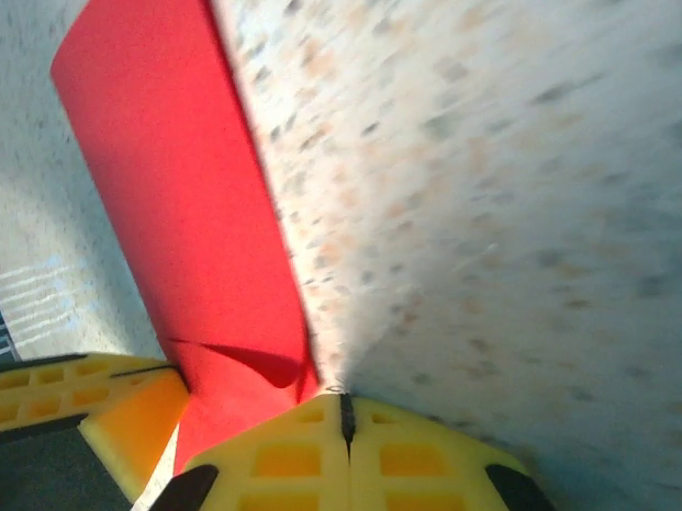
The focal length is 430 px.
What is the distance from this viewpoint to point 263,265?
0.099 meters

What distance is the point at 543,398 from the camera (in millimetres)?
61

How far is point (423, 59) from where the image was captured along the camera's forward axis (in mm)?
57

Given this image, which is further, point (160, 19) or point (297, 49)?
point (160, 19)

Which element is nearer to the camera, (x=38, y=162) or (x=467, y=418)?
(x=467, y=418)

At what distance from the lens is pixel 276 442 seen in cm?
7.0

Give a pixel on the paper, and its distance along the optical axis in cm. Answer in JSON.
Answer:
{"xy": [178, 189], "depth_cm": 11.3}

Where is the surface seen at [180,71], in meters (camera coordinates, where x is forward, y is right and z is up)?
(0.095, -0.035, 0.040)

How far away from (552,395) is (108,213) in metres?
0.154

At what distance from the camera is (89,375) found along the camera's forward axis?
147 millimetres

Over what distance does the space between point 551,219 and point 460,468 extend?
1.47 inches

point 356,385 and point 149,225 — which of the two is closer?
point 356,385

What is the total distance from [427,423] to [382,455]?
0.012 m

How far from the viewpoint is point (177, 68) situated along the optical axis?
95 millimetres

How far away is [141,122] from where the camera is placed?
114 mm

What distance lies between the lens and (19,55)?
171 mm

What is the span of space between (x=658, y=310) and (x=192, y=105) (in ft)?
0.305

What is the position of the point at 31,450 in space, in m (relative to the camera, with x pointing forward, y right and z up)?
(0.116, -0.084, -0.053)
